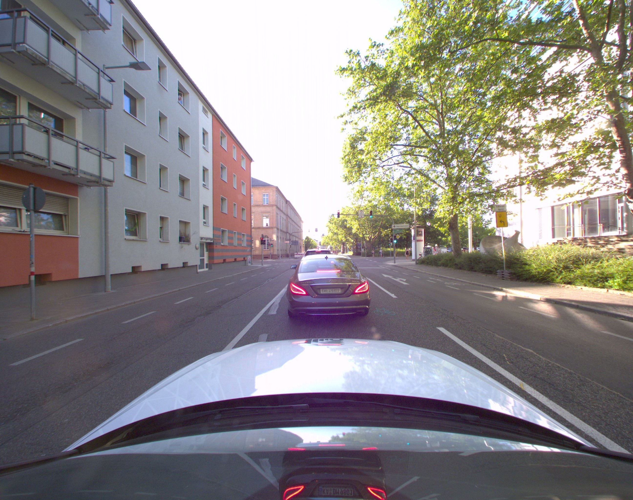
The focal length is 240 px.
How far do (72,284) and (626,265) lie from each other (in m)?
17.8

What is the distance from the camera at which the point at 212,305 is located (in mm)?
7126

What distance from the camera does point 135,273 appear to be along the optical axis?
11.0 m

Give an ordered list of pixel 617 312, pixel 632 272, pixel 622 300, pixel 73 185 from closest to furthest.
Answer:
pixel 617 312 < pixel 622 300 < pixel 632 272 < pixel 73 185

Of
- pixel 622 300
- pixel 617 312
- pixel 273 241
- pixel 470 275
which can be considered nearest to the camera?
pixel 617 312

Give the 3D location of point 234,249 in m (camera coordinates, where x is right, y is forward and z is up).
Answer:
(-8.17, 22.49, -0.04)

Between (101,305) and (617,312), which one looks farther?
(101,305)

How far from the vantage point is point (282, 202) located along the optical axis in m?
52.0

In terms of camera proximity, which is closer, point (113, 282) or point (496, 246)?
point (113, 282)

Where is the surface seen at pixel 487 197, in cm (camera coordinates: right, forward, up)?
(1180, 1675, 356)

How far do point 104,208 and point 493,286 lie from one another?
15723mm

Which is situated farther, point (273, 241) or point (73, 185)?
point (273, 241)

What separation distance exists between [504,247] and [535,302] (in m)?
5.53

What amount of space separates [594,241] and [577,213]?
9023 mm

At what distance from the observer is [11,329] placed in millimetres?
5090

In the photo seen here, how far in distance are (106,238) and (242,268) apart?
12587 mm

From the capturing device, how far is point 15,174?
6.61 m

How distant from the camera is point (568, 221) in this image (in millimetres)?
21297

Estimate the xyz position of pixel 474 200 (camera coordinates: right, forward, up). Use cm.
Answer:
(1340, 2065, 413)

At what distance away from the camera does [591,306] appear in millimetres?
6064

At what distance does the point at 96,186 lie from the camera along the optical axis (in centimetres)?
843

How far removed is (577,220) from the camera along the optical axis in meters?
21.2

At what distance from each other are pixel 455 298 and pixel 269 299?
230 inches
